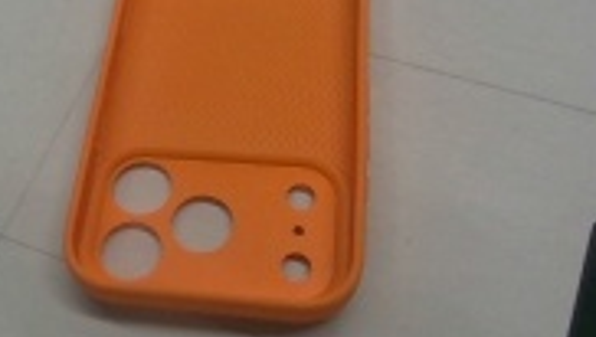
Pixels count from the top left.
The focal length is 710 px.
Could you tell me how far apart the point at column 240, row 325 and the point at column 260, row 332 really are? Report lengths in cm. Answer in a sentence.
Measured point to point, the point at column 240, row 325 and the point at column 260, row 332 are 0.5 cm apart.
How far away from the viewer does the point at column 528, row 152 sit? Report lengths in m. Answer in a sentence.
The point at column 528, row 152 appears at a camera distance of 0.209 m.
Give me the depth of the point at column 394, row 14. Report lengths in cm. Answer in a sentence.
From the lens, the point at column 394, row 14 is about 23.0 cm away.
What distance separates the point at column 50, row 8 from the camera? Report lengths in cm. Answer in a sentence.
The point at column 50, row 8 sits 22.6 cm from the camera.
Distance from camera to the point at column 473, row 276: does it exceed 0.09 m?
yes
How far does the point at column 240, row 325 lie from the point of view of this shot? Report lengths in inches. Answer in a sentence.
Looking through the camera, the point at column 240, row 325 is about 7.1 in away.
